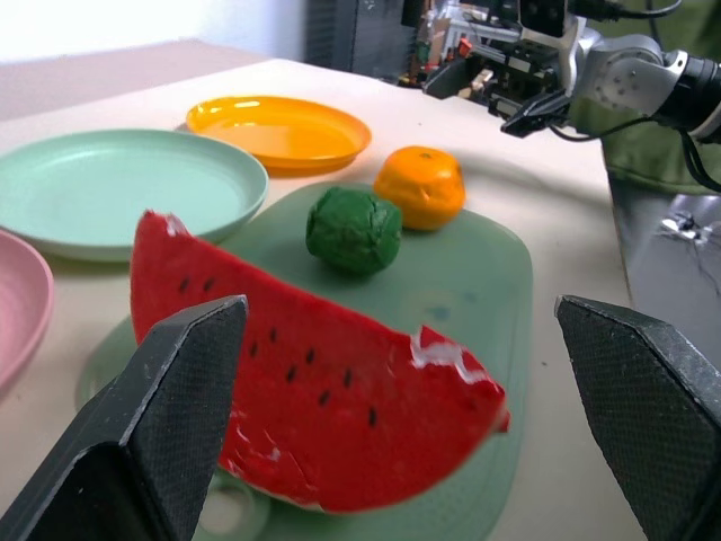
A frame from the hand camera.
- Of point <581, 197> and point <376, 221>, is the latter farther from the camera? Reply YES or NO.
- NO.
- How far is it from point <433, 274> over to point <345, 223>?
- 77 millimetres.
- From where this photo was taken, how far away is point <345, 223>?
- 270 millimetres.
